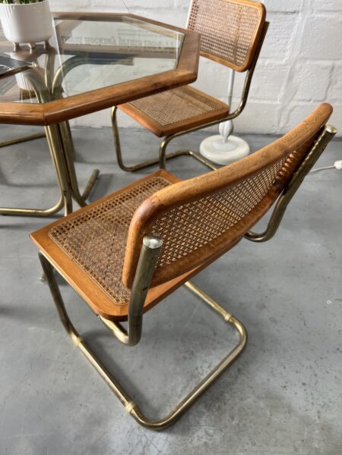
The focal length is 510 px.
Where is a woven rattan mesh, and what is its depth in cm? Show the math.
Location: (216, 212)
Endpoints: (157, 265), (299, 159)
Span in the image = √((299 - 157)² + (265 - 159)²) = 177 px
Real span ≈ 28.1 cm
Depth = focal length · real span / span in the image = 510 · 28.1 / 177 = 81.0 cm
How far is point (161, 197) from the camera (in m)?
0.65
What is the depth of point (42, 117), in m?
1.01
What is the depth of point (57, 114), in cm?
102.4
